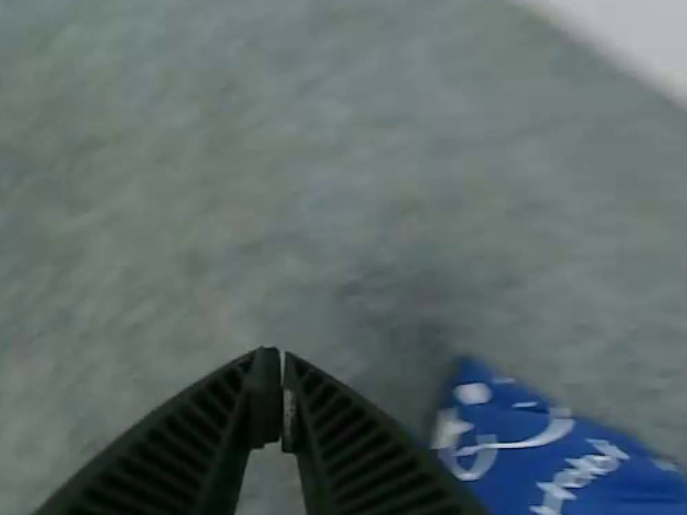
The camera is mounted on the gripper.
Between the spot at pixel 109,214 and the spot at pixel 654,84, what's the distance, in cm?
38.9 cm.
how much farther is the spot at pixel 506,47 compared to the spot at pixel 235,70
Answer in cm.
7.8 cm.
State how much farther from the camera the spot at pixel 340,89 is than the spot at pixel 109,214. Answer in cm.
6.5 cm.
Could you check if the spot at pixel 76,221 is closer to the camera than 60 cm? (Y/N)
Y.
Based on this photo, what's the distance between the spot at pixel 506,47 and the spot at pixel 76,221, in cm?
29.1 cm.
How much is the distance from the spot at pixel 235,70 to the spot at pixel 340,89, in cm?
6.1 cm.
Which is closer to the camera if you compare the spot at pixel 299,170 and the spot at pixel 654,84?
The spot at pixel 299,170.
